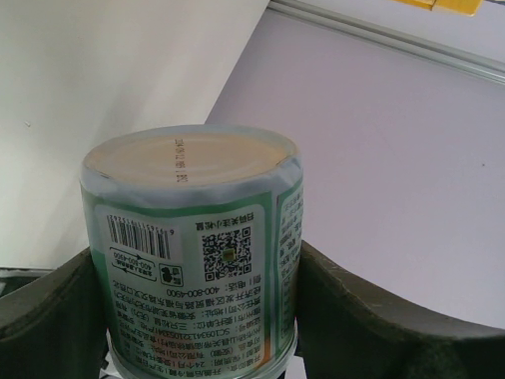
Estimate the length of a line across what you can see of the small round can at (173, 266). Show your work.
Actual span ~ 5.9 cm
Opposite edges: (95, 266), (297, 266)
Span in the image = 297 - 95 = 202 px
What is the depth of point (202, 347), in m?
0.106
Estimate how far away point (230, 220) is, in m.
0.092
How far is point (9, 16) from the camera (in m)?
0.358
